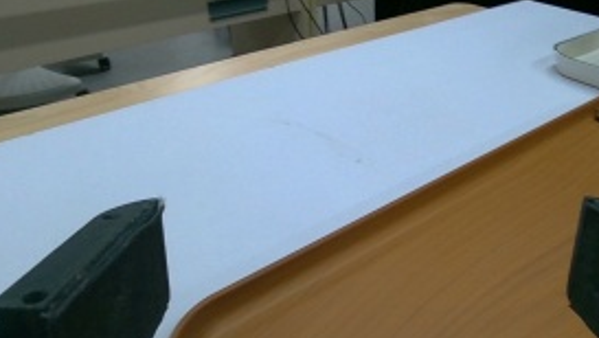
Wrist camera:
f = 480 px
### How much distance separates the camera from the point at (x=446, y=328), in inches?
Its depth is about 7.3 in.

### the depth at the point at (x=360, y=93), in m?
It's 0.381 m away.

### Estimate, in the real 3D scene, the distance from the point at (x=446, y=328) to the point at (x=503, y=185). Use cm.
Straight line: 11.3 cm.

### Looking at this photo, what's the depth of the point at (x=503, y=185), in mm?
It's about 265 mm away.

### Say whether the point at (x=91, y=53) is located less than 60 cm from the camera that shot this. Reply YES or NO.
NO.

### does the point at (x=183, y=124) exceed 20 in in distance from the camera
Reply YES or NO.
NO.

